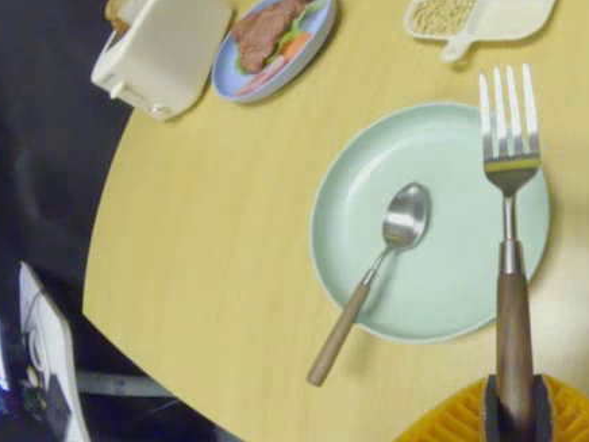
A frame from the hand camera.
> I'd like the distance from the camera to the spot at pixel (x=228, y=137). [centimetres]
55.8cm
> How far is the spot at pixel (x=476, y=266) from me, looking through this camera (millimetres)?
294mm
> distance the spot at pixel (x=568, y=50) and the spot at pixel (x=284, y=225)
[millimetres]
329mm
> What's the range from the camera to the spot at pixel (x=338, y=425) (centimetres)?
34.9cm
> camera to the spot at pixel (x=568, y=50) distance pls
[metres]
0.293m
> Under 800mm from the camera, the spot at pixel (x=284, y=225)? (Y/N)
Y
